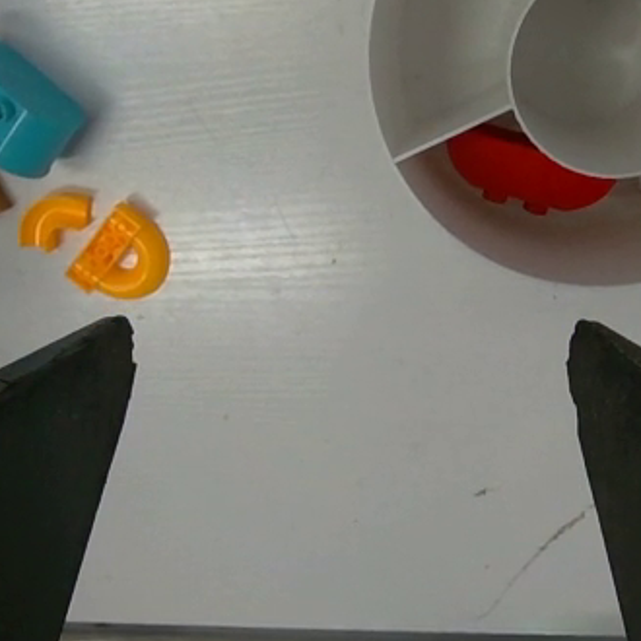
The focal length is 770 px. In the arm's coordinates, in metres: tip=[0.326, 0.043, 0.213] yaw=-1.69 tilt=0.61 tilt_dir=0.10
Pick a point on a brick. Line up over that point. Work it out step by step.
Brick: at (519, 166)
Spot straight below the gripper: (410, 208)
Offset right in the picture ≈ 0.035 m
Offset up in the picture ≈ 0.008 m
Picture right, in the arm's axes = (cos(yaw), sin(yaw)) = (cos(-1.69), sin(-1.69)) = (-0.119, -0.993)
Picture up, in the arm's axes = (-sin(yaw), cos(yaw)) = (0.993, -0.119)
Move = offset right × picture right + offset up × picture up = 0.035 × (-0.119, -0.993) + 0.008 × (0.993, -0.119) = (0.004, -0.036) m
Goal = tip + move = (0.326, 0.043) + (0.004, -0.036) = (0.330, 0.007) m
Distance to move = √(0.004² + (-0.036)²) = 0.036 m
Lined up before the move (within 0.02 m)? 0.036 ≥ 0.02, so no
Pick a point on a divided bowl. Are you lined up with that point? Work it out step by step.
Divided bowl: at (441, 35)
Spot straight below the gripper: (410, 208)
Offset right in the picture ≈ 0.004 m
Offset up in the picture ≈ 0.054 m
Picture right, in the arm's axes = (cos(yaw), sin(yaw)) = (cos(-1.69), sin(-1.69)) = (-0.119, -0.993)
Picture up, in the arm's axes = (-sin(yaw), cos(yaw)) = (0.993, -0.119)
Move = offset right × picture right + offset up × picture up = 0.004 × (-0.119, -0.993) + 0.054 × (0.993, -0.119) = (0.053, -0.010) m
Goal = tip + move = (0.326, 0.043) + (0.053, -0.010) = (0.379, 0.033) m
Distance to move = √(0.053² + (-0.010)²) = 0.054 m
Lined up (within 0.02 m)? 0.054 ≥ 0.02, so no
